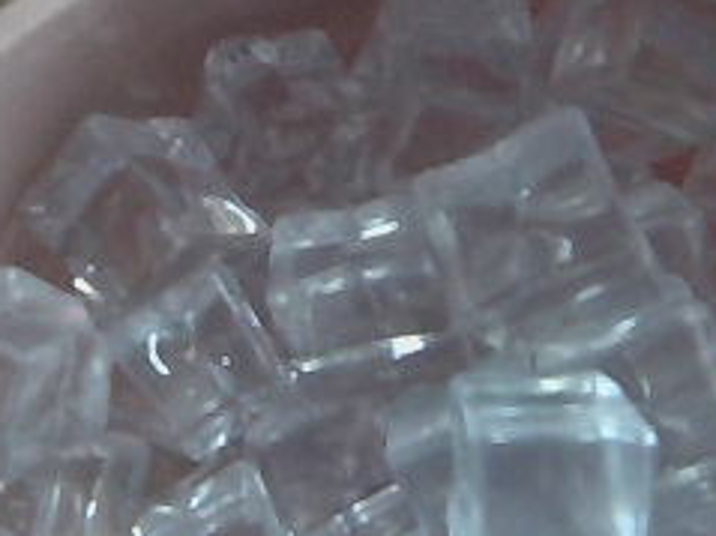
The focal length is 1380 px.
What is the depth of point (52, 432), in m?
0.189
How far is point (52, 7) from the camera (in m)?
0.138
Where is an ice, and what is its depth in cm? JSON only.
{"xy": [552, 447], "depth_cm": 15.8}
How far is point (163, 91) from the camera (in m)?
0.193
